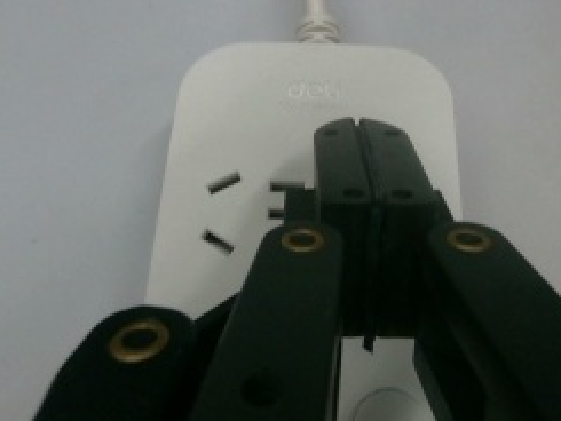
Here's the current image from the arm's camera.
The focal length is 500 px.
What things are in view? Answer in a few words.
A power strip with its cord, and a robot gripper

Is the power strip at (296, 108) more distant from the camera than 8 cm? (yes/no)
yes

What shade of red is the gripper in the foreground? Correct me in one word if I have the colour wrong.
Black

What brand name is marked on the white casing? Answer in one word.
deli

